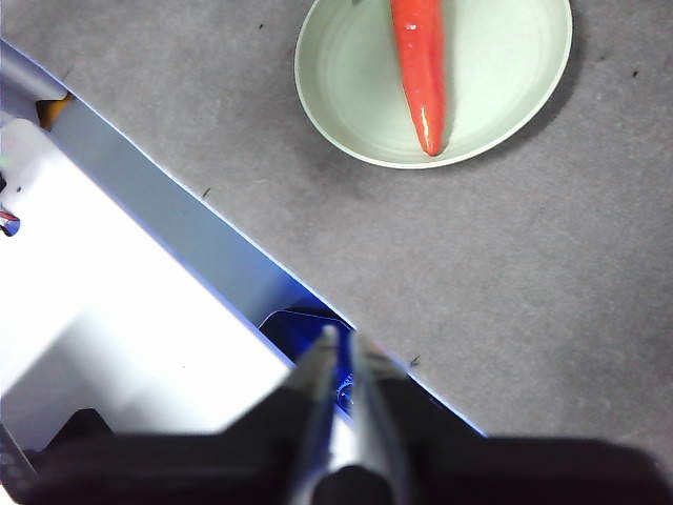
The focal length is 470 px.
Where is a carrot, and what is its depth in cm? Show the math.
Location: (421, 68)
Opposite edges: (401, 79), (446, 74)
Size in pixels = √((446 - 401)² + (79 - 74)²) = 45 px
Physical size ≈ 3.3 cm
Distance = focal length × physical size / size in pixels = 470 × 3.3 / 45 = 34.5 cm
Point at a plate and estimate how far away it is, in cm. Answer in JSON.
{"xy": [505, 63], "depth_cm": 34.4}
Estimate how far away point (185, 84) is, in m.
0.427
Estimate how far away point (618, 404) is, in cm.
27.9
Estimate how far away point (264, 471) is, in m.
0.052
